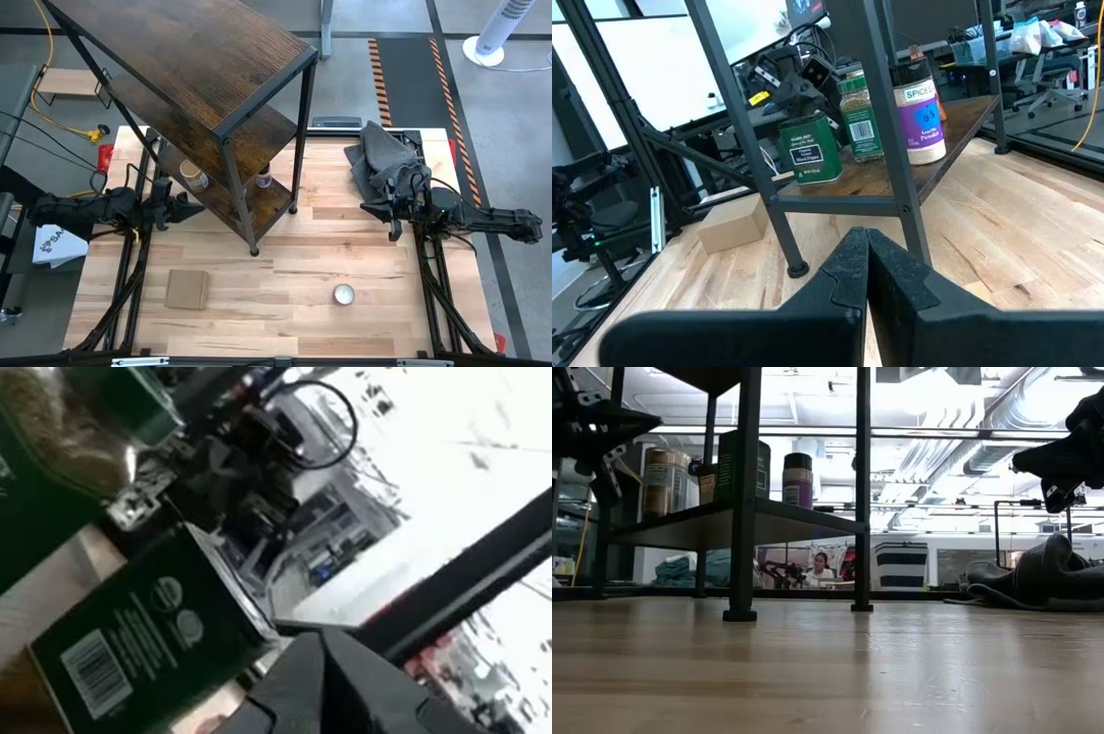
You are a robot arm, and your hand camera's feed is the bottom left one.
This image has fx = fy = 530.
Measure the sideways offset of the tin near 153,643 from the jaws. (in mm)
left by 51

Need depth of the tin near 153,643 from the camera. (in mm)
195

